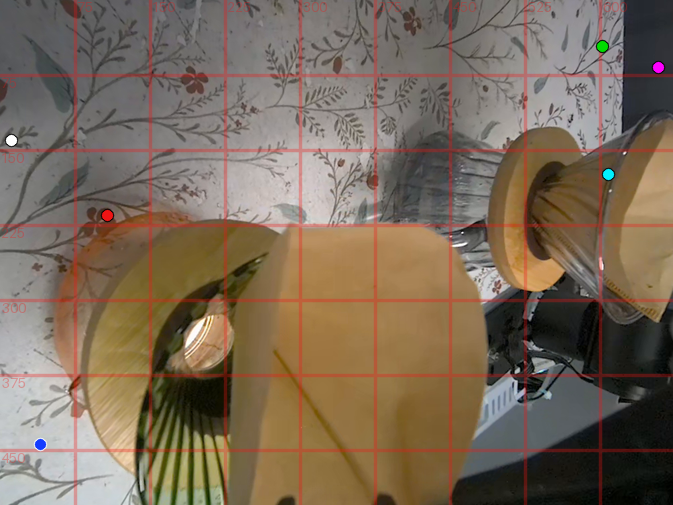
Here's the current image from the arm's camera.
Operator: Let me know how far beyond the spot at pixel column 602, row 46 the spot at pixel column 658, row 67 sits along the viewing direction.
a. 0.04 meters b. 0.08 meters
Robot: b. 0.08 meters
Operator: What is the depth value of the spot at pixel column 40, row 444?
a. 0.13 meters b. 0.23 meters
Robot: b. 0.23 meters
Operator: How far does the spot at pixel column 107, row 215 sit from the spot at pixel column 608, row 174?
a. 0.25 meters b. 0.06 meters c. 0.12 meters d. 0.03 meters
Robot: a. 0.25 meters
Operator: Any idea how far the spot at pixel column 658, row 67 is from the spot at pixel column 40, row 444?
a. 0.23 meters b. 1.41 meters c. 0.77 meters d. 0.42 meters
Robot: c. 0.77 meters
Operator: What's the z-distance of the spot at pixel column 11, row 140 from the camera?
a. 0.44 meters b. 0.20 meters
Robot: b. 0.20 meters
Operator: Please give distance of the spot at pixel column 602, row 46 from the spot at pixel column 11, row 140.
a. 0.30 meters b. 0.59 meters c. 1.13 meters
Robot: b. 0.59 meters
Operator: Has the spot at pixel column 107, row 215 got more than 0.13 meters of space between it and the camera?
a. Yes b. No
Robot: a. Yes
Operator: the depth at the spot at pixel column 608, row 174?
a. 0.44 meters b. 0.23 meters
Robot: b. 0.23 meters
